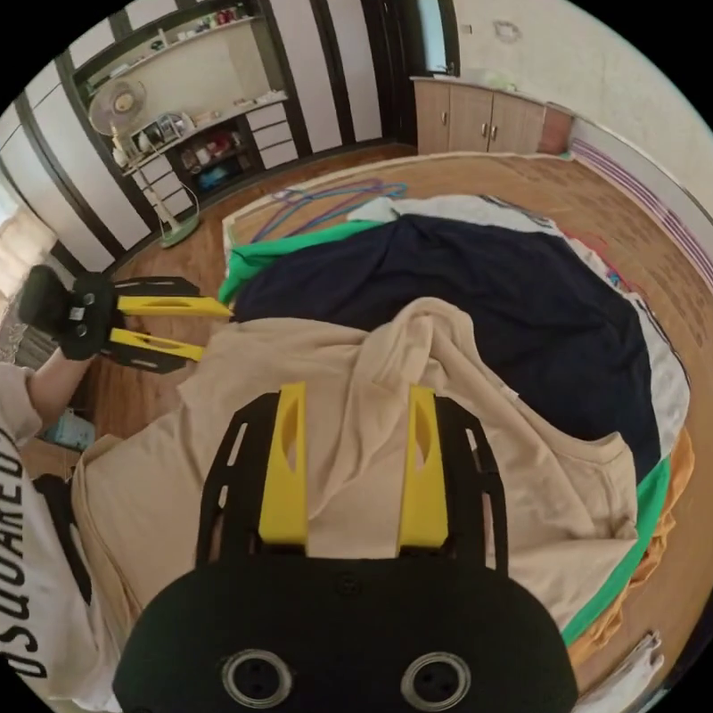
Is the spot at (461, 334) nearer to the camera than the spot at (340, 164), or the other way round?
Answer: The spot at (461, 334).
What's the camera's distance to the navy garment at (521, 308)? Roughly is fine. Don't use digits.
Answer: Twenty-nine centimetres.
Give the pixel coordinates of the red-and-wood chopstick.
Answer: Not in the image.
